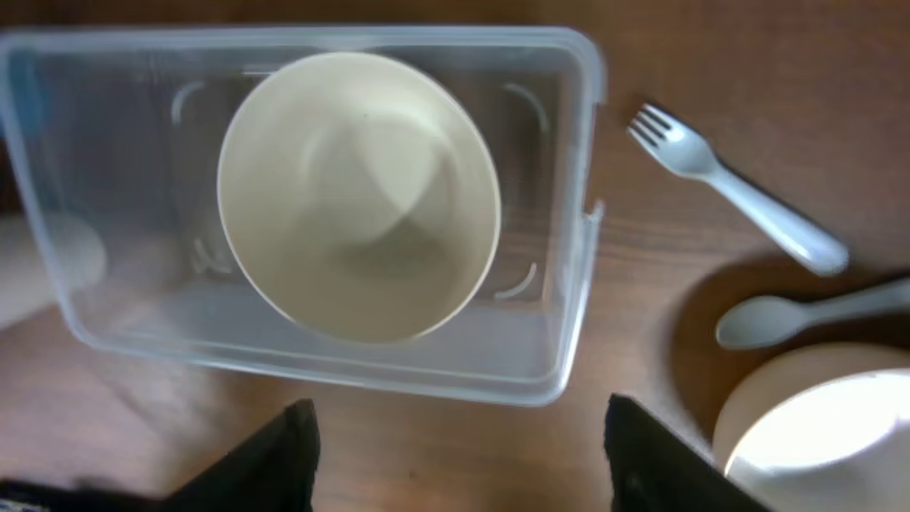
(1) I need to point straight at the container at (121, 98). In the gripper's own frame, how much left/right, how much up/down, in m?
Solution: It's 0.228 metres left and 0.038 metres up.
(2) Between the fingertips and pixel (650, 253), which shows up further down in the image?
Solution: In the image, the fingertips appear further down.
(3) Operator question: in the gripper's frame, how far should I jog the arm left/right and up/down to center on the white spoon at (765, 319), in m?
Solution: Shift 0.208 metres right and 0.094 metres down.
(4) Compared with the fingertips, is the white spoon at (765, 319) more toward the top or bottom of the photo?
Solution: The white spoon at (765, 319) is closer to the top edge than the fingertips.
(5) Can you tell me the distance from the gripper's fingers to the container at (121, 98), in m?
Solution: Estimated at 0.344 metres.
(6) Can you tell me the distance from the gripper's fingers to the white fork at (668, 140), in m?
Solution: Estimated at 0.254 metres.
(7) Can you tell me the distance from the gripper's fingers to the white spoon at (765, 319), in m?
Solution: Estimated at 0.296 metres.
